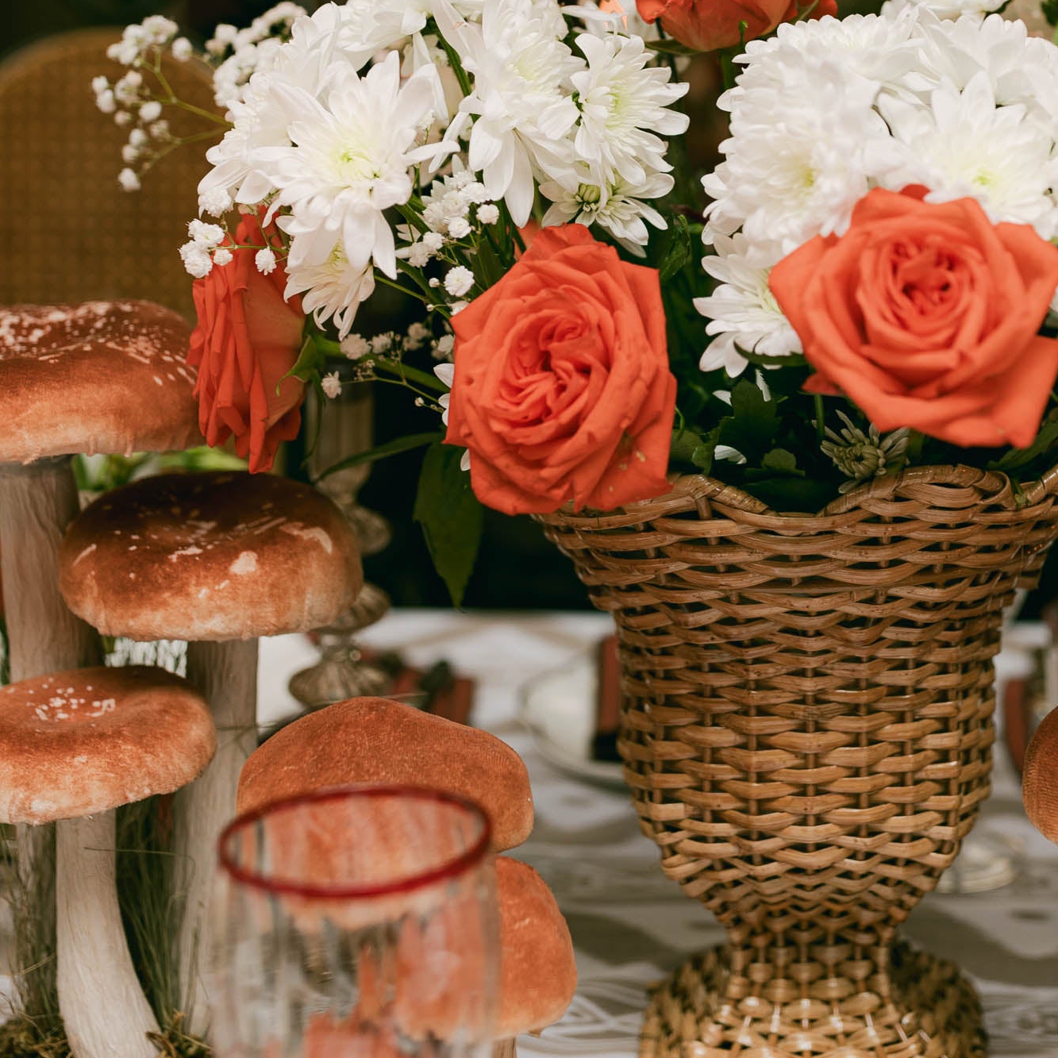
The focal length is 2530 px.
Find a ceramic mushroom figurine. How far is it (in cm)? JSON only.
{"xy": [412, 763], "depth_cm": 68.3}
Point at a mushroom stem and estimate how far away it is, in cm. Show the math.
Position in the image: (210, 803)
Edges: (194, 1035), (229, 641)
Size in the image = sqrt((229 - 194)^2 + (1035 - 641)^2) = 396 px
Physical size ≈ 12.4 cm
Distance = focal length * physical size / size in the image = 2530 * 12.4 / 396 = 79.2 cm
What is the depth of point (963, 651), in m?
0.760
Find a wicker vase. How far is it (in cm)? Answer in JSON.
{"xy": [817, 781], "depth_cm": 75.7}
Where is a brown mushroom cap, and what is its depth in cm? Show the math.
Position in the image: (209, 559)
Edges: (59, 562), (355, 555)
Size in the image = sqrt((355 - 59)^2 + (562 - 555)^2) = 296 px
Physical size ≈ 8.7 cm
Distance = focal length * physical size / size in the image = 2530 * 8.7 / 296 = 74.4 cm
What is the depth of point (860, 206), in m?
0.642
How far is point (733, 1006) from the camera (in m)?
0.800
